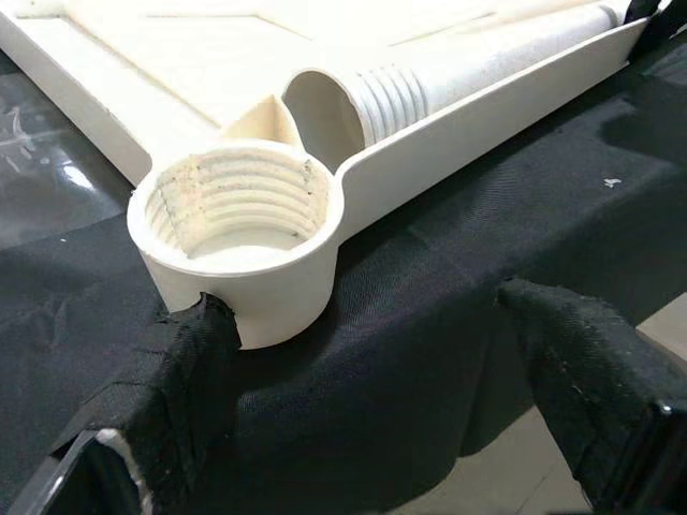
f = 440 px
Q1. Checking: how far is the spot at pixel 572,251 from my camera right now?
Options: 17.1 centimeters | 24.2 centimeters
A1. 17.1 centimeters

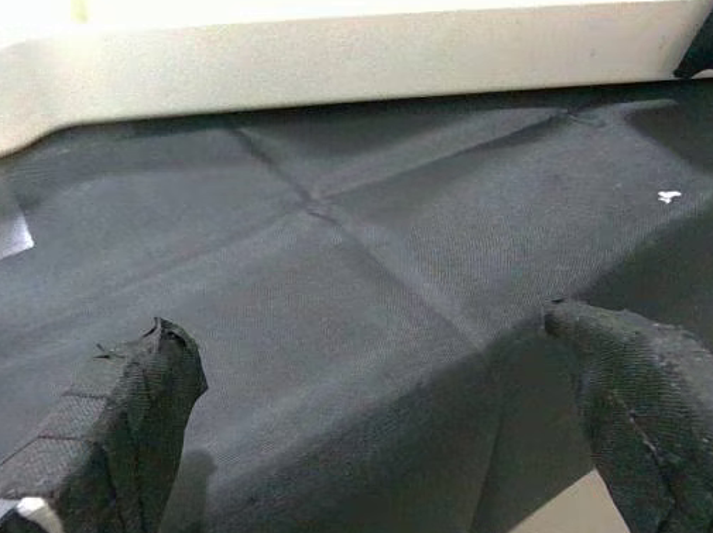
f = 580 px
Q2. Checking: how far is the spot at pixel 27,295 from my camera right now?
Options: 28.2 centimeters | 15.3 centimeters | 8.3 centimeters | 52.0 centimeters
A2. 15.3 centimeters

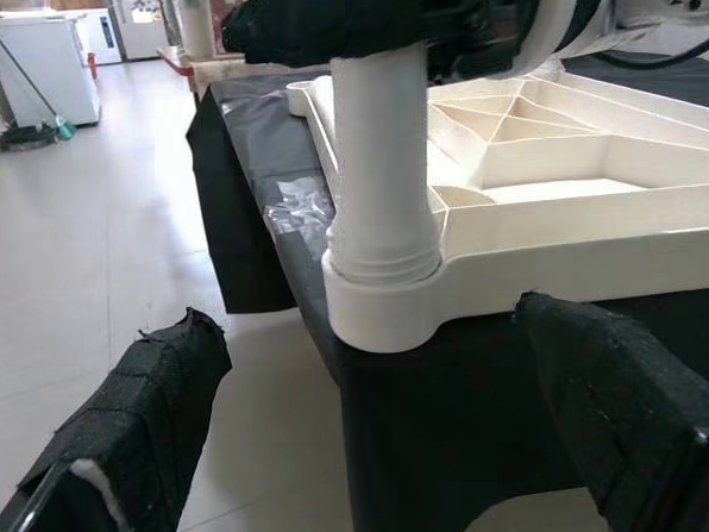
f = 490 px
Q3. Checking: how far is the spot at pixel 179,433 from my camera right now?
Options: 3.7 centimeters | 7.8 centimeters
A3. 7.8 centimeters

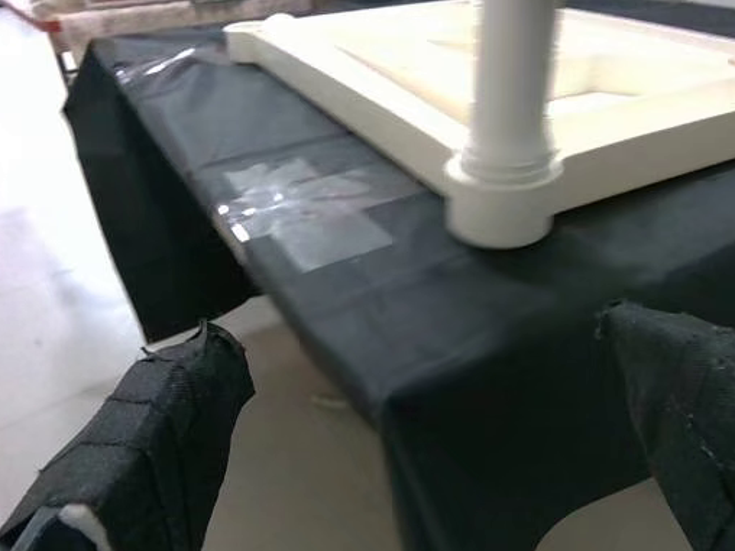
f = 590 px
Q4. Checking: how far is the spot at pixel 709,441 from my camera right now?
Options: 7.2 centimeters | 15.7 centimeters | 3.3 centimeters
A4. 7.2 centimeters

